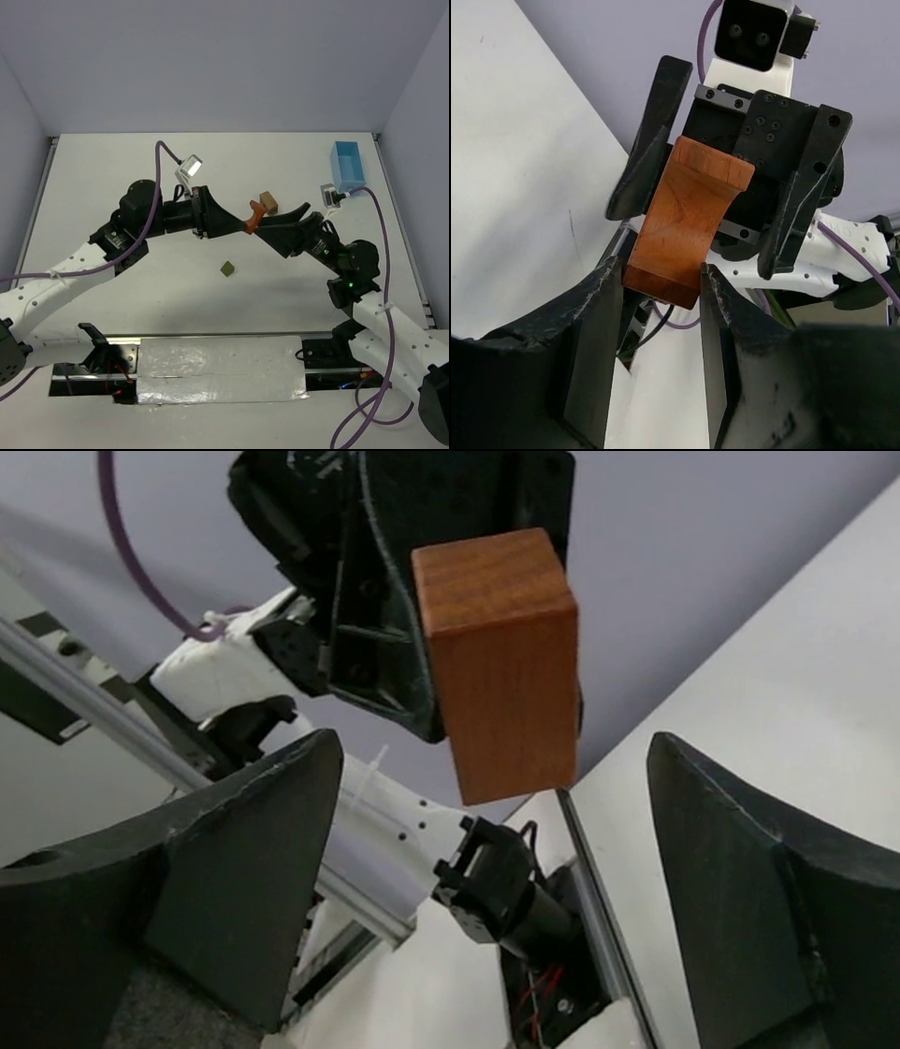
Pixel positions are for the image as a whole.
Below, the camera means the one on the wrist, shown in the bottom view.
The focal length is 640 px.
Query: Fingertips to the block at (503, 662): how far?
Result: Approximately 2.5 cm
